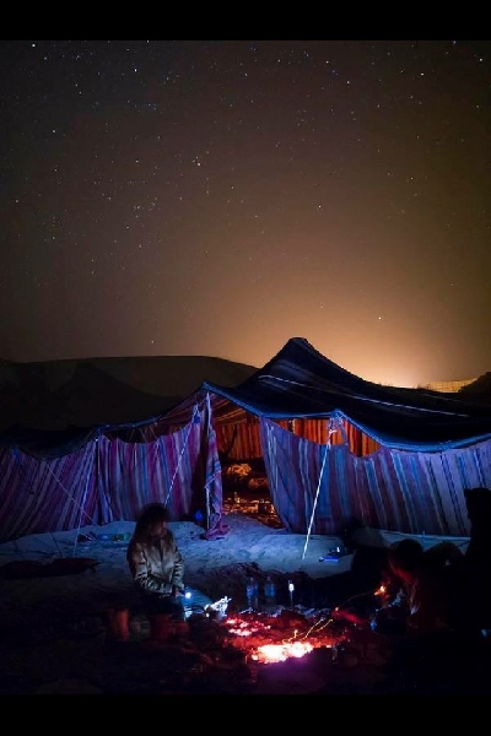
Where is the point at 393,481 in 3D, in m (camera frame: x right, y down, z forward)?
(2.03, 1.56, 7.90)

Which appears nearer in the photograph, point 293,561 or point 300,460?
point 293,561

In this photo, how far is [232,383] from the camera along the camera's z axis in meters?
31.2

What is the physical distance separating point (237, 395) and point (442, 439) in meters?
2.81

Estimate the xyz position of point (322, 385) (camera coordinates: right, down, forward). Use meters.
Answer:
(1.13, 0.26, 8.49)

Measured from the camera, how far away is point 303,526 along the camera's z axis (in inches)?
340

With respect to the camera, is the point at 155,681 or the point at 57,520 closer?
the point at 155,681

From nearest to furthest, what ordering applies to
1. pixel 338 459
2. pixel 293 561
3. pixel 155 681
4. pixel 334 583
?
pixel 155 681 < pixel 334 583 < pixel 293 561 < pixel 338 459

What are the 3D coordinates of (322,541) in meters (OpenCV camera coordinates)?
(1.09, 2.47, 8.16)

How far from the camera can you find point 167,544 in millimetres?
5008

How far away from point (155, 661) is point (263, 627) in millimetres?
987

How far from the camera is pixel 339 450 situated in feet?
27.6

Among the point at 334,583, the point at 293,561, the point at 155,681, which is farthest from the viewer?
the point at 293,561

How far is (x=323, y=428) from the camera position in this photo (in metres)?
12.0

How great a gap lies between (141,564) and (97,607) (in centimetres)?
121

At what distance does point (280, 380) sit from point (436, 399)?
99.6 inches

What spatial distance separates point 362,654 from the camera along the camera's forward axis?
3982 mm

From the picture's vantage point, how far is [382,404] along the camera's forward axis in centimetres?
773

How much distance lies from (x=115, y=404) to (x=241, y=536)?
18968 millimetres

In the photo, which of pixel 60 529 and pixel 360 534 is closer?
pixel 360 534

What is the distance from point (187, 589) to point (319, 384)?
409 cm

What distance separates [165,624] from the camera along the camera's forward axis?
4.57 metres

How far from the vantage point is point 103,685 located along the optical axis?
12.5 ft
